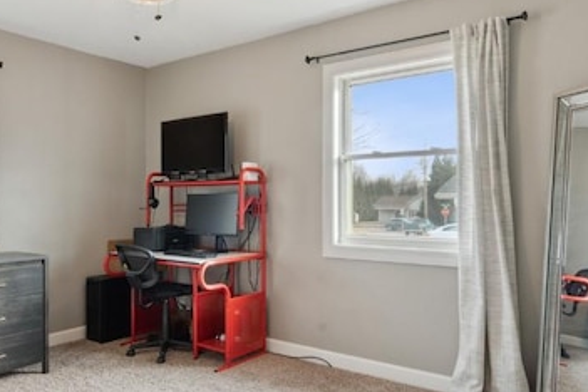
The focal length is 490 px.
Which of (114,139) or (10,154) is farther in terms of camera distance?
(114,139)

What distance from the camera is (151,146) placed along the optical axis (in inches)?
185

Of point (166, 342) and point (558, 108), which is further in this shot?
point (166, 342)

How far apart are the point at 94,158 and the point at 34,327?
1628mm

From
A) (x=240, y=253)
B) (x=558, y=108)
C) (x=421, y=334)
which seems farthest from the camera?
(x=240, y=253)

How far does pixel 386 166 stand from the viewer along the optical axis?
139 inches

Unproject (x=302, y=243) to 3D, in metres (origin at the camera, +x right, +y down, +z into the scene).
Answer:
(0.05, 0.36, 3.75)

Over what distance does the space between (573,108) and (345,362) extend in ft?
7.03

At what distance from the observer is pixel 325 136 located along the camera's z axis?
11.9ft

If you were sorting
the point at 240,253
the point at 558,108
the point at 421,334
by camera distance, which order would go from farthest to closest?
the point at 240,253, the point at 421,334, the point at 558,108

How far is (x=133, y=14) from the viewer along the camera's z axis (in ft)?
11.2

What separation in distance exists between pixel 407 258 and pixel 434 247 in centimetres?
19

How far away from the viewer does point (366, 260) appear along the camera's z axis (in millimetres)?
3459

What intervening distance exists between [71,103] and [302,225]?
2.25m

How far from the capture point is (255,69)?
4.00m

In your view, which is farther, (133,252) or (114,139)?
(114,139)

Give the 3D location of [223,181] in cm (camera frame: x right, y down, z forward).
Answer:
(-58, -11, 395)

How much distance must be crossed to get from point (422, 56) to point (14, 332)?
3236mm

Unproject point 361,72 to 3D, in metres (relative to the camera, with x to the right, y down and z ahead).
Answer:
(0.46, -0.86, 3.52)

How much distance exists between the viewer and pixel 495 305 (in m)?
2.84

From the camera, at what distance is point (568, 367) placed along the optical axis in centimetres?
263

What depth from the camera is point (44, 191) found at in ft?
12.8

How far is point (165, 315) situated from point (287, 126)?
1.74 meters
